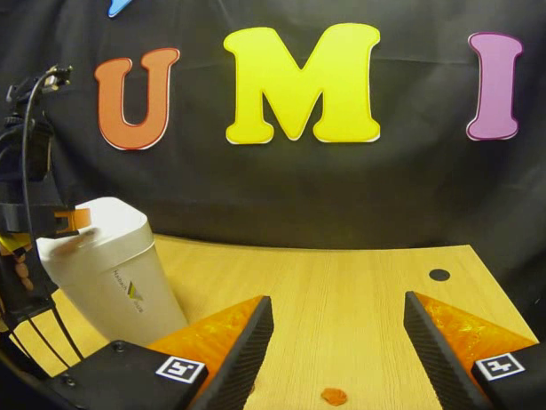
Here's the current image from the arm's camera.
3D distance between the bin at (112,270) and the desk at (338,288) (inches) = 19
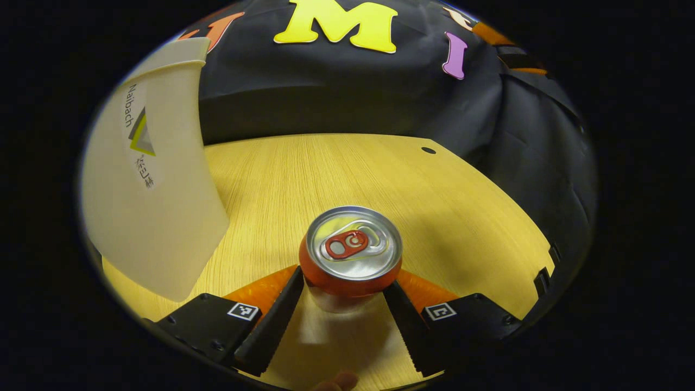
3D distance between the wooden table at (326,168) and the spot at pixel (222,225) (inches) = 9
